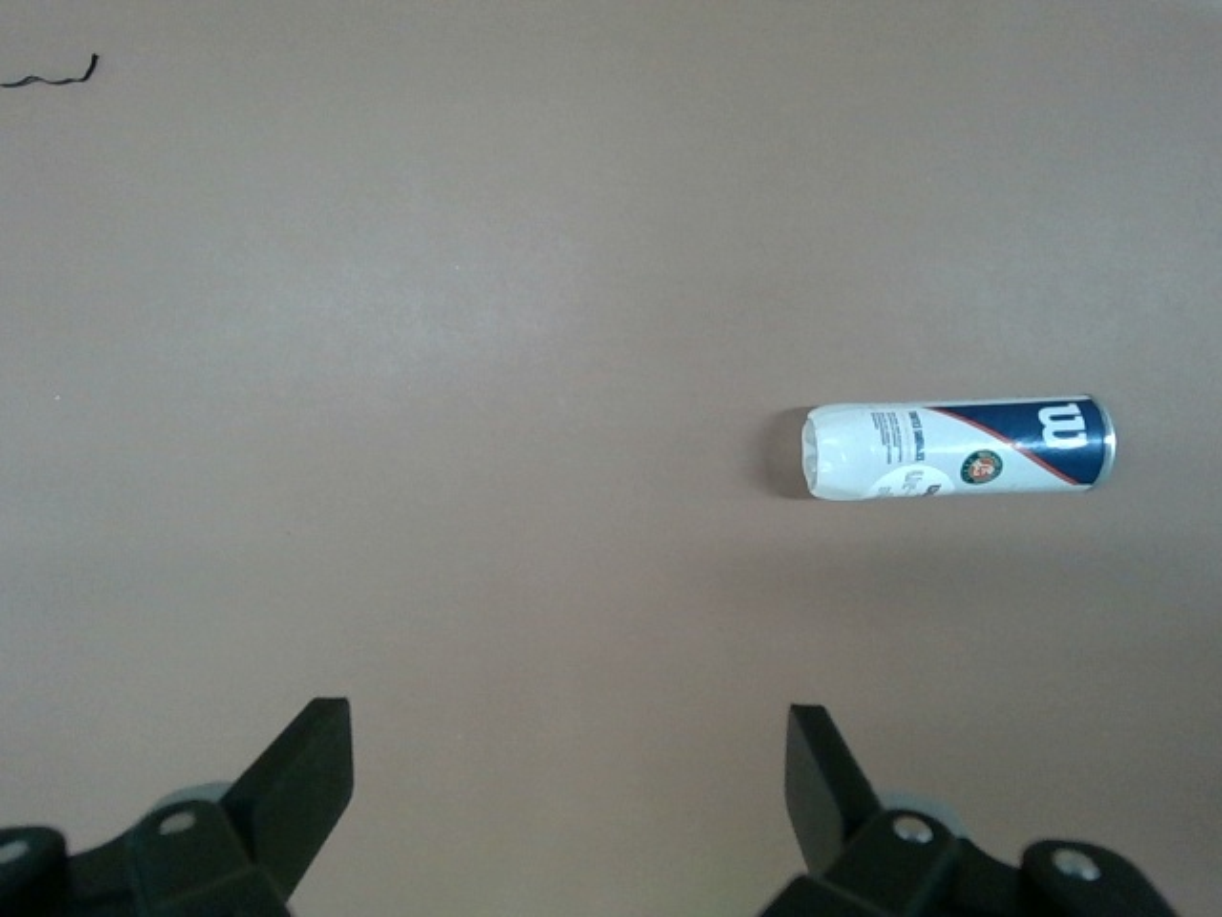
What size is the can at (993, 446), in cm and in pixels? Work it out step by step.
Actual span ≈ 22.3 cm
Edge pixels: (802, 453), (1113, 443)
Apparent span = √((1113 − 802)² + (453 − 443)²) = 311 px
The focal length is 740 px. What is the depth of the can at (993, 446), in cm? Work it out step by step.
Distance = focal length × actual span ÷ apparent span = 740 × 22.3 ÷ 311 = 53.1 cm
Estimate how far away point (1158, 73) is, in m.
0.57
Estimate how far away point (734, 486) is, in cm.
62.6
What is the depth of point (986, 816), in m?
0.65
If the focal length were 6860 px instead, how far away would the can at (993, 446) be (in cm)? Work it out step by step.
Distance = focal length × actual span ÷ apparent span = 6860 × 22.3 ÷ 311 = 491.9 cm
